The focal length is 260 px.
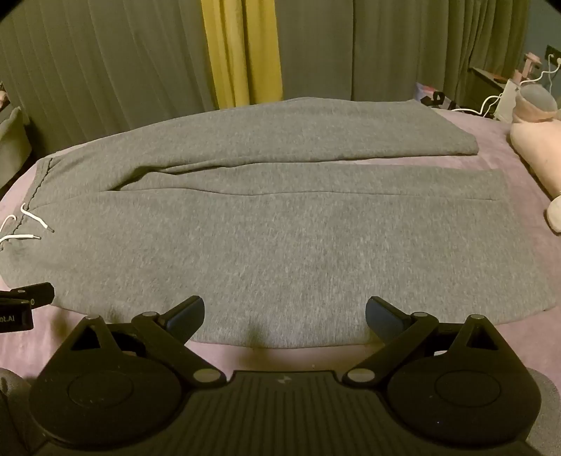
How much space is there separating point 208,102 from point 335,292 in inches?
48.16

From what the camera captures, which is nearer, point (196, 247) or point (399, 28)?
point (196, 247)

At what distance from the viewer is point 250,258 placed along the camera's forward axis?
30.3cm

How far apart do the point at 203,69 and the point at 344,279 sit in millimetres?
1185

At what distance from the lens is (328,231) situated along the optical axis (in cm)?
31.7

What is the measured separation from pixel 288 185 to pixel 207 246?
14.1 centimetres

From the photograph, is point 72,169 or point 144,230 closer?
point 144,230

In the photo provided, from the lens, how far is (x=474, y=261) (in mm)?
277

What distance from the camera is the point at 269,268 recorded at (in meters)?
0.294

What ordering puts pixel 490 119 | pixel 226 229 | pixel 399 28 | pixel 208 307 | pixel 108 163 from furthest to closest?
pixel 399 28
pixel 490 119
pixel 108 163
pixel 226 229
pixel 208 307

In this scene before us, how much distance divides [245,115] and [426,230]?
41.5cm

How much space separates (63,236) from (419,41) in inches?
59.21

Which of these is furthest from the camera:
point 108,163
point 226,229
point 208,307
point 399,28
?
point 399,28

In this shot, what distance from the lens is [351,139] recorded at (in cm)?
43.1

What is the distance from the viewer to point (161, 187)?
1.207 ft

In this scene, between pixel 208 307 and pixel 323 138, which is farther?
pixel 323 138

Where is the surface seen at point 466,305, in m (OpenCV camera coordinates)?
(0.210, 0.077, 0.245)

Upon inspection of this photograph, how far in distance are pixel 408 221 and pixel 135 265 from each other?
0.365m

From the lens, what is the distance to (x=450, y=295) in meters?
0.255

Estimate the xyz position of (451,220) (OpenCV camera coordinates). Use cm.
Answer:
(23.3, -2.7, 31.6)

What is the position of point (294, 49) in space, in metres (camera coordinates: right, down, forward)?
(0.033, -0.853, 0.946)

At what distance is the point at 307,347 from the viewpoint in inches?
9.47

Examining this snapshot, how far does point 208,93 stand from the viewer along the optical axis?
1092 millimetres
